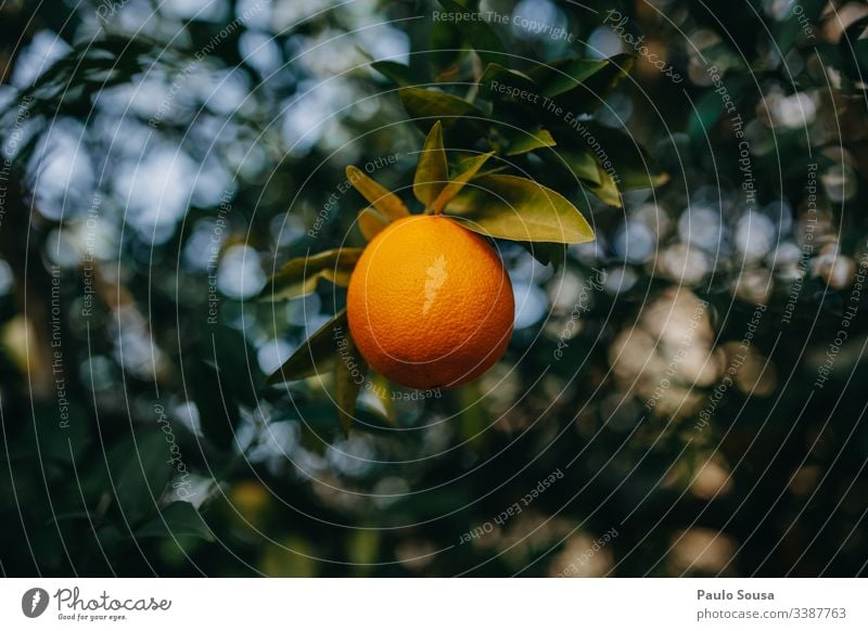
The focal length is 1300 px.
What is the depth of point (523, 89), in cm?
58.7
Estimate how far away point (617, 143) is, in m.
0.608
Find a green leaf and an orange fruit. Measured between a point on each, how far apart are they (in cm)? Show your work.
Green leaf: pixel (519, 211), depth ≈ 55.5 cm
Orange fruit: pixel (430, 304), depth ≈ 55.1 cm
Difference across the image ≈ 5.5 cm
Depth difference = 55.5 - 55.1 = 0.4 cm
Distance = √(difference across the image² + depth difference²) = √(5.5² + 0.4²) = 5.5 cm
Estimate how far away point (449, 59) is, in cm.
63.8
